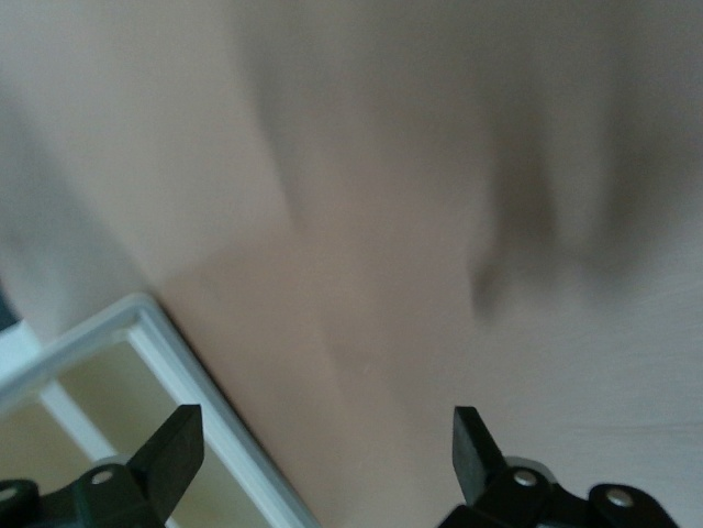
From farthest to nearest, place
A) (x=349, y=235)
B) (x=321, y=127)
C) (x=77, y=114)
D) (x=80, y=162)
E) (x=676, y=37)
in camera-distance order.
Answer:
(x=80, y=162)
(x=77, y=114)
(x=349, y=235)
(x=321, y=127)
(x=676, y=37)

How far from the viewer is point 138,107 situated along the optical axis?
228 mm

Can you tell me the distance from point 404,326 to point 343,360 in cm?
5.6

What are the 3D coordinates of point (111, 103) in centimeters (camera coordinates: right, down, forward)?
(-13.9, -9.4, 24.0)

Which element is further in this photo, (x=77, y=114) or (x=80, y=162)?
(x=80, y=162)

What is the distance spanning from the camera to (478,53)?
0.127 meters

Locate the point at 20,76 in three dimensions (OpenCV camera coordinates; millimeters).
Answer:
(-221, -127, 280)

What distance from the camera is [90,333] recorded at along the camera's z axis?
29.6cm

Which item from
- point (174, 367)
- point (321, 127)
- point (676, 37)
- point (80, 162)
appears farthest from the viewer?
point (174, 367)

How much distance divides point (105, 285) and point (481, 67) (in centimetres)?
36.9

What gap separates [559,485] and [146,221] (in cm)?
27.4

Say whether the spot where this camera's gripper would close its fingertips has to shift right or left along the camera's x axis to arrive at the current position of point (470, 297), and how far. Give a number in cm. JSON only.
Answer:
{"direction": "right", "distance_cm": 5.7}

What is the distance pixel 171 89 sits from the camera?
0.680ft

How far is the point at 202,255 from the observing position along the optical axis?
26.7 cm

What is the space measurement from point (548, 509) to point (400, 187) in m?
0.113

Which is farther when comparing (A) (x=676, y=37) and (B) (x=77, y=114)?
(B) (x=77, y=114)

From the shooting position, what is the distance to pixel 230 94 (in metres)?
0.188

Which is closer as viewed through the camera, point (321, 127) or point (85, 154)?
point (321, 127)

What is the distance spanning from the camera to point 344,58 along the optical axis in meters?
0.151

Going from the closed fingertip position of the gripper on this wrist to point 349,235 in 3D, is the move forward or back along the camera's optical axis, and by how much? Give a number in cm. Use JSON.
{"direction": "forward", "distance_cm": 2.6}

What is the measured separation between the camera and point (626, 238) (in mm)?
129

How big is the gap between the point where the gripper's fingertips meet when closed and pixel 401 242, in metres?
0.080

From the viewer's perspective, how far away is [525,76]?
0.123 m

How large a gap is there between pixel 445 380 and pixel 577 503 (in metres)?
0.102

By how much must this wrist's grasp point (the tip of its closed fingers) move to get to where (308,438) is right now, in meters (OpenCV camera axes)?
(-0.024, 0.062, 0.148)

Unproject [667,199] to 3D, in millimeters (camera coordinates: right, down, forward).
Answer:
(88, -19, 119)

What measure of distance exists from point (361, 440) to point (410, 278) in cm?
13.8
